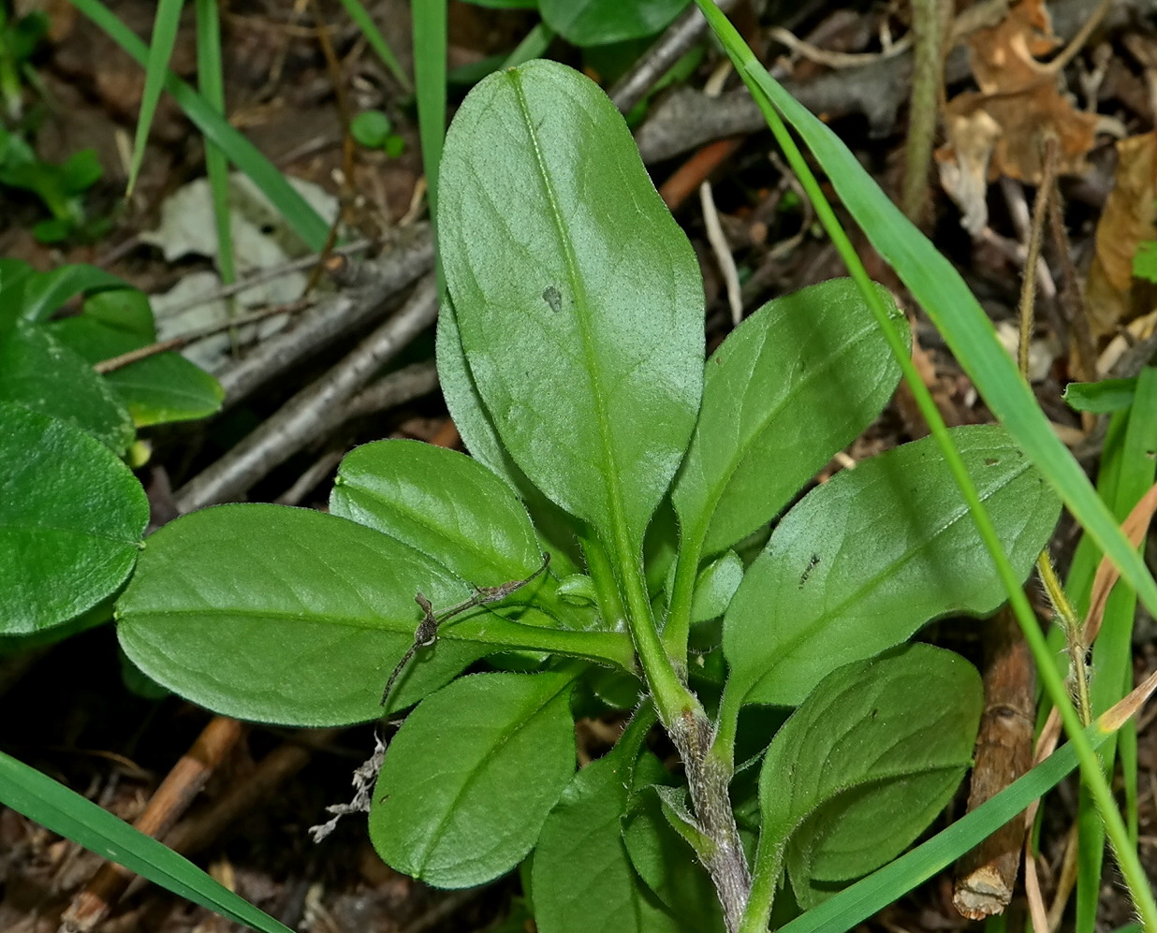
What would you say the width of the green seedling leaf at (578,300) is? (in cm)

approximately 2.9cm

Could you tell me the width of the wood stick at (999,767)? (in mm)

approximately 7mm

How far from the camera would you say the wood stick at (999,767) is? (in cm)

approximately 21.9cm

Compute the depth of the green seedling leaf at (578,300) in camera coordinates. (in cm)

approximately 20.1cm

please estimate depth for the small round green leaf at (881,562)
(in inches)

approximately 7.9in

